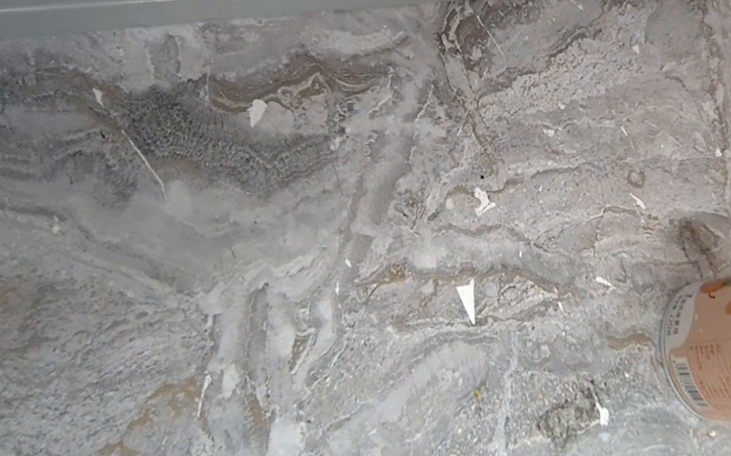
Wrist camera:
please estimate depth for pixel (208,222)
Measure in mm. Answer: ~286 mm
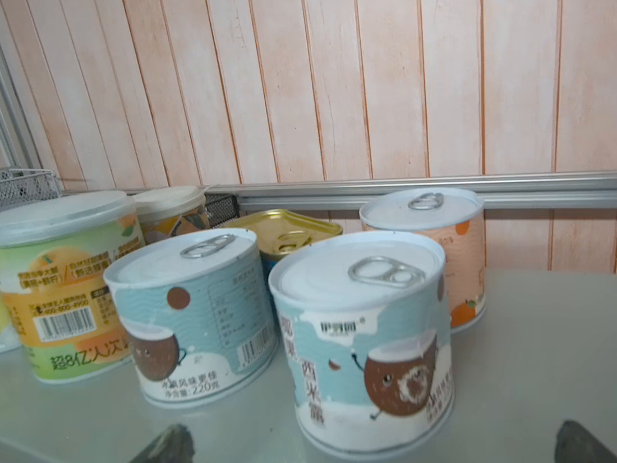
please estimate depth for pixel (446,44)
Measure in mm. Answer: ~395 mm
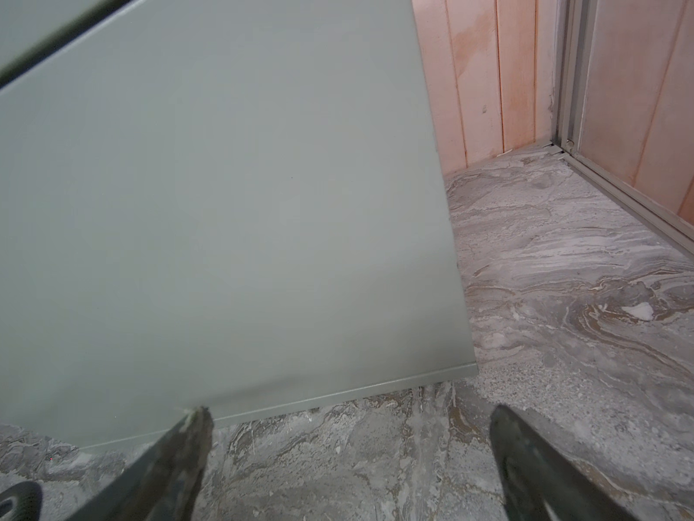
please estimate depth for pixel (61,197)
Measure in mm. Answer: ~158 mm
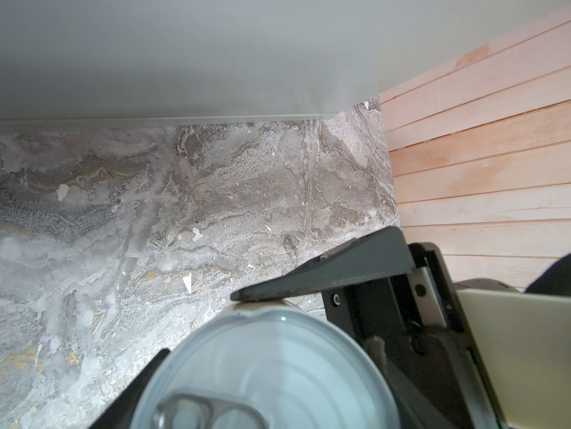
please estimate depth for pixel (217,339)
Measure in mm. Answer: ~65 mm
